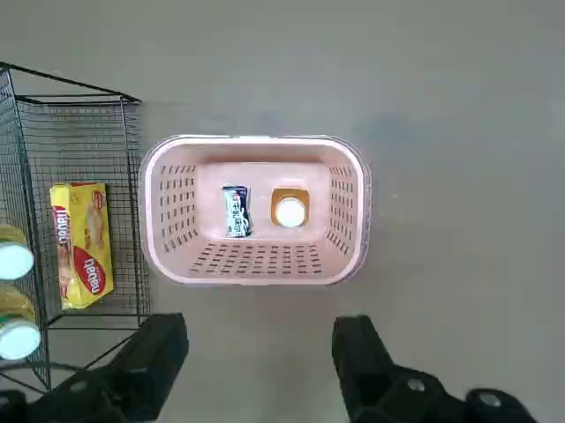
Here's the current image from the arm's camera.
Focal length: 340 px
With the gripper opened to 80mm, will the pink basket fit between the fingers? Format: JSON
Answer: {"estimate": false}
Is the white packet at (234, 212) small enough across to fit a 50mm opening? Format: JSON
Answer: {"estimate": true}
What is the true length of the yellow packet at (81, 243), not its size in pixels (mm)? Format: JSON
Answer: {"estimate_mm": 203}
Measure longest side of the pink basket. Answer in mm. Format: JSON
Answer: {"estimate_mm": 298}
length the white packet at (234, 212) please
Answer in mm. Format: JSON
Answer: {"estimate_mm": 89}
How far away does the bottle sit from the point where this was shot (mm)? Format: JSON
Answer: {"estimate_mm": 448}
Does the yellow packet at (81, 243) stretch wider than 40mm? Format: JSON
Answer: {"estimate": true}
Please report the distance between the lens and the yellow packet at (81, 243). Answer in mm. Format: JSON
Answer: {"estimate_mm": 550}
